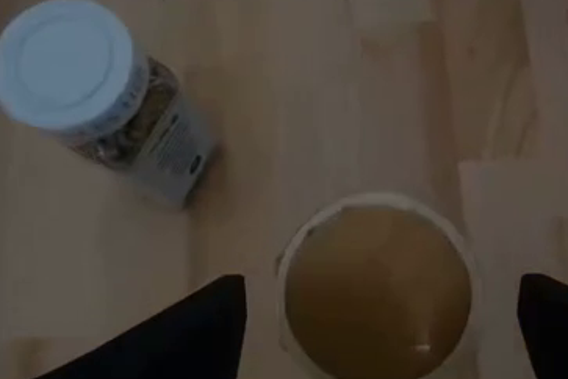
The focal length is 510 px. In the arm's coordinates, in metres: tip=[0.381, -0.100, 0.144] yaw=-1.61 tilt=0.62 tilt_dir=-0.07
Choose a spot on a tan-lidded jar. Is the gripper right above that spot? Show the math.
Tan-lidded jar: pixel (379, 295)
Spot straight below the gripper: (377, 313)
Gap right in the picture: about 0.001 m
Gap up in the picture: about 0.005 m
Picture right, in the arm's axes = (cos(yaw), sin(yaw)) = (cos(-1.61), sin(-1.61)) = (-0.039, -0.999)
Picture up, in the arm's axes = (-sin(yaw), cos(yaw)) = (0.999, -0.039)
Move = gap right * picture right + gap up * picture up = 0.001 * (-0.039, -0.999) + 0.005 * (0.999, -0.039) = (0.005, -0.001) m
Target = tip + move = (0.381, -0.100) + (0.005, -0.001) = (0.386, -0.101) m
Length of the move = sqrt(0.005^2 + (-0.001)^2) = 0.005 m
Lined up (within 0.02 m)? 0.005 < 0.02, so yes
